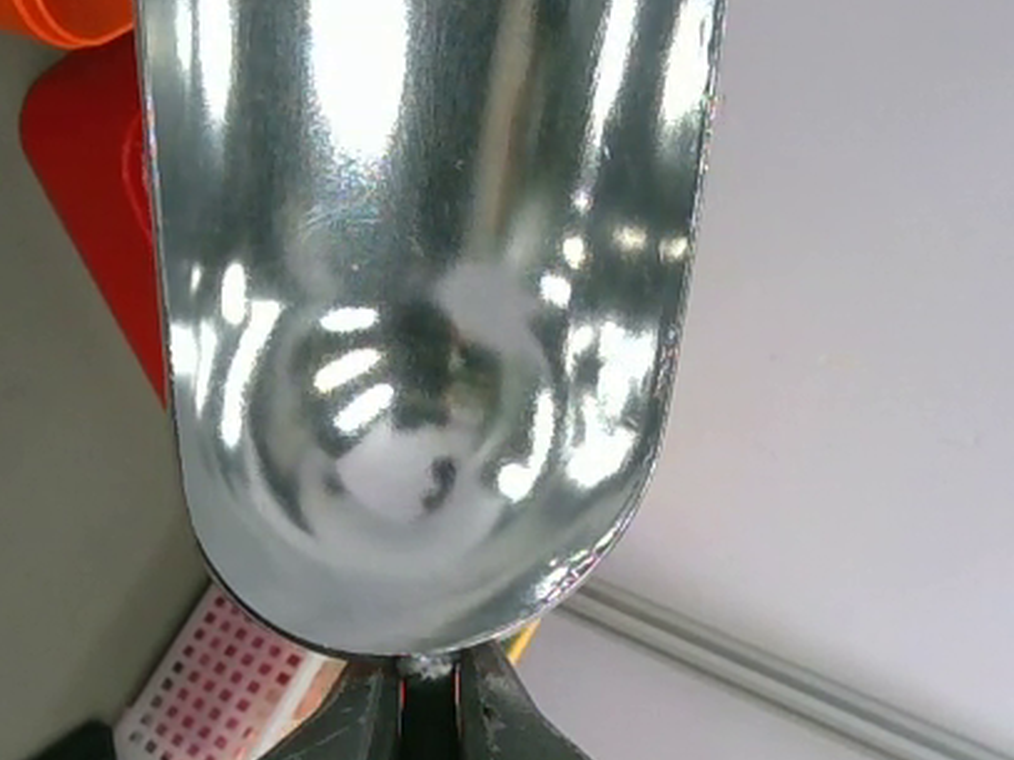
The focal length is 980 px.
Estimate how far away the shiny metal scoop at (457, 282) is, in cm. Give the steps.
Physical size ≈ 6.0 cm
Edge pixels: (163, 282), (686, 282)
Apparent size = 686 − 163 = 523 px
Depth = focal length × physical size / apparent size = 980 × 6.0 / 523 = 11.2 cm
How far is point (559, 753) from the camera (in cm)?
9.6
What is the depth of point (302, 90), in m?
0.103
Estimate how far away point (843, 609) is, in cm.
67.6
